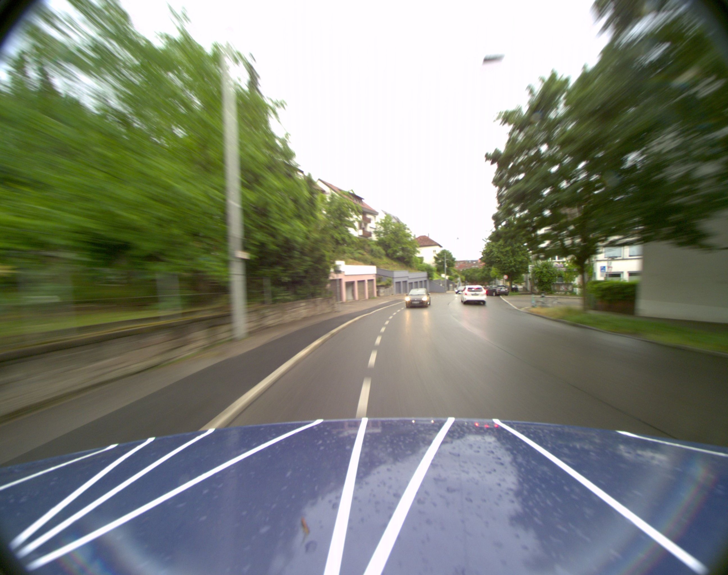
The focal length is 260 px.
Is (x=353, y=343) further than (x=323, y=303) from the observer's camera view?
No

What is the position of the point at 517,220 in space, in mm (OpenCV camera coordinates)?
(9143, -4181, 15343)

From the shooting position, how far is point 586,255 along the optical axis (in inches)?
451

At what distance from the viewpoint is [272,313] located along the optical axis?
9501mm

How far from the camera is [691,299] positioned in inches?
409

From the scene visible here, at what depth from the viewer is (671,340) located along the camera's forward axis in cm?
708

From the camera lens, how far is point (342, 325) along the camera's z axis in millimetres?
10559

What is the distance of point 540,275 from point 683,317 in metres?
23.6

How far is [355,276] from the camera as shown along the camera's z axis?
28.3 metres

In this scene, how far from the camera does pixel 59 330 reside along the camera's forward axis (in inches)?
217

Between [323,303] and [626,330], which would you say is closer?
[626,330]

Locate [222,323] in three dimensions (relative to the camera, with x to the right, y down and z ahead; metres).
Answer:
(-3.81, 0.89, 6.82)

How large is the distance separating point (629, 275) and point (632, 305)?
22.4 m

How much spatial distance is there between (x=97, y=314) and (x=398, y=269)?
3882 cm

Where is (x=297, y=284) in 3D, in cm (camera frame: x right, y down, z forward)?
(-319, -28, 1193)

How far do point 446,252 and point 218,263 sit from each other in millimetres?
73189

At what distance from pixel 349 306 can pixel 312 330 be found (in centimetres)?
1299

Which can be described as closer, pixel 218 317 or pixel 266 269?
pixel 218 317

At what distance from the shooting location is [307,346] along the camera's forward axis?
6.97m

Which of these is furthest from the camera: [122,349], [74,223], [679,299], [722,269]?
[679,299]

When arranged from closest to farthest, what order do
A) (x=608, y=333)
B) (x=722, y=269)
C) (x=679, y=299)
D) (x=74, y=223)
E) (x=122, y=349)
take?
(x=122, y=349) → (x=74, y=223) → (x=608, y=333) → (x=722, y=269) → (x=679, y=299)

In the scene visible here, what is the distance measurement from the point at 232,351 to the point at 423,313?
11527 mm

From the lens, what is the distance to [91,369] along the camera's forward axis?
3.78 m
